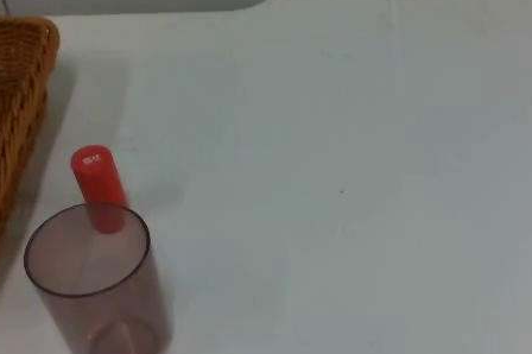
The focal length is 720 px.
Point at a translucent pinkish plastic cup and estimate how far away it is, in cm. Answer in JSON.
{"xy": [73, 267], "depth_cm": 44.1}
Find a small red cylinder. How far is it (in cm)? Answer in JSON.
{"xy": [94, 166], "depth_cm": 50.0}
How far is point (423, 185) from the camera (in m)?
0.555
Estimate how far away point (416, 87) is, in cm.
63.6
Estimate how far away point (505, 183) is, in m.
0.552
